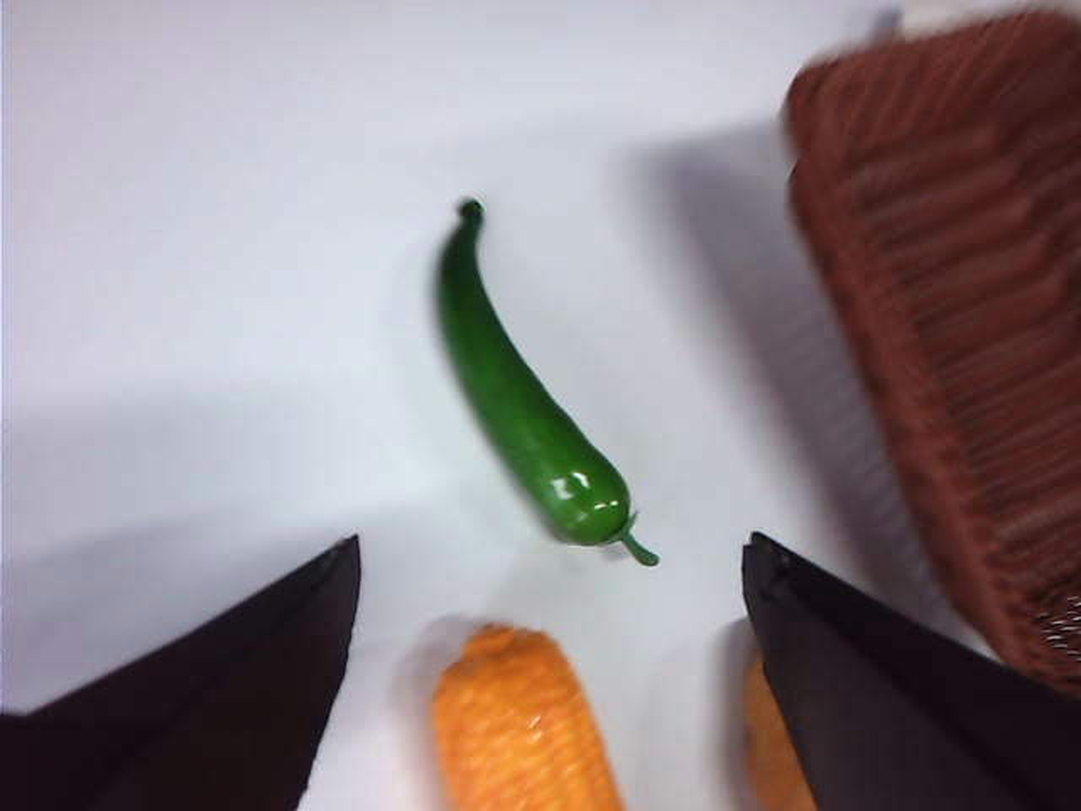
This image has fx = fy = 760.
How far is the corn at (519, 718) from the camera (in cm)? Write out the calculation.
True size ≈ 4.7 cm
Opposite edges: (434, 718), (592, 718)
Size in the image = 592 - 434 = 158 px
Distance from the camera = focal length · true size / size in the image = 760 · 4.7 / 158 = 22.6 cm
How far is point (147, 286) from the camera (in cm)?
28.2
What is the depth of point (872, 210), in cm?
38.3
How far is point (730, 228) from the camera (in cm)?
42.1
